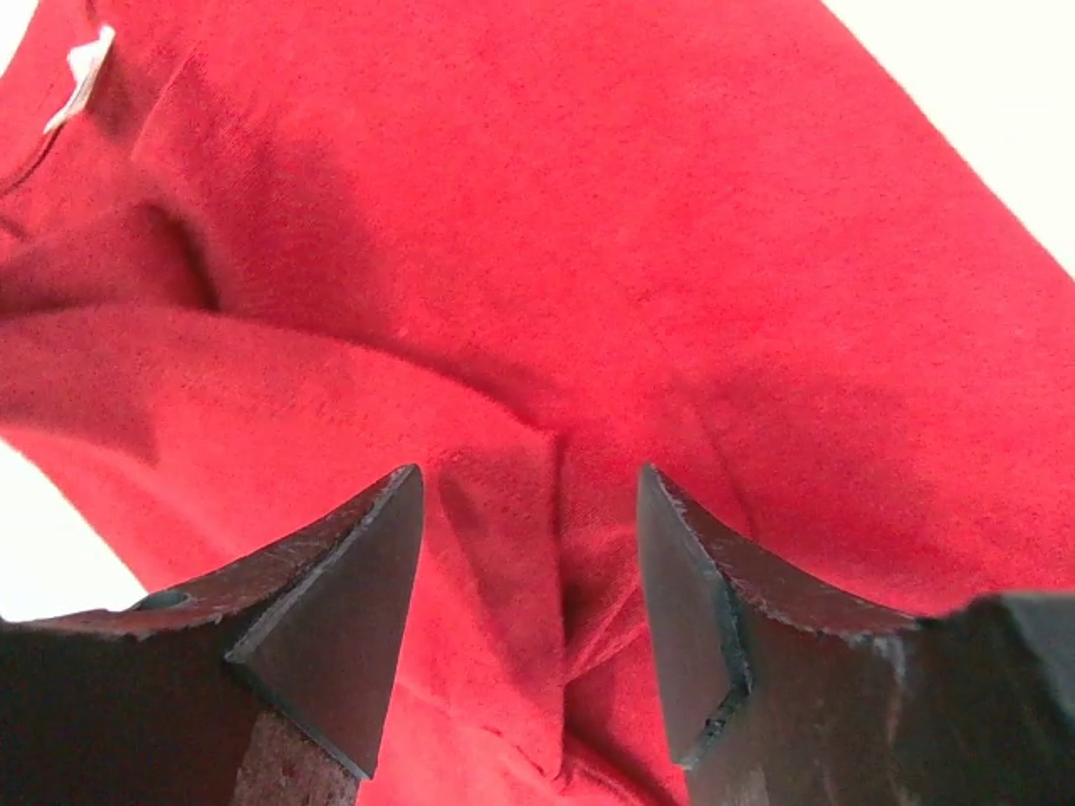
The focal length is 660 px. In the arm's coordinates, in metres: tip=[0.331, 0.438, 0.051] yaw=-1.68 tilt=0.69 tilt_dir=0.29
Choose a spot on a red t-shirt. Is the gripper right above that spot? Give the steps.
Red t-shirt: pixel (528, 251)
Going straight down, the gripper lands at: (533, 475)
Error right in the image ≈ -0.008 m
Error up in the image ≈ 0.050 m
Image right, in the arm's axes = (cos(yaw), sin(yaw)) = (cos(-1.68), sin(-1.68)) = (-0.109, -0.994)
Image up, in the arm's axes = (-sin(yaw), cos(yaw)) = (0.994, -0.109)
Move = error right × image right + error up × image up = -0.008 × (-0.109, -0.994) + 0.050 × (0.994, -0.109) = (0.051, 0.003) m
Goal = tip + move = (0.331, 0.438) + (0.051, 0.003) = (0.382, 0.441) m
Distance to move = √(0.051² + 0.003²) = 0.051 m
Lined up (within 0.02 m)? 0.051 ≥ 0.02, so no
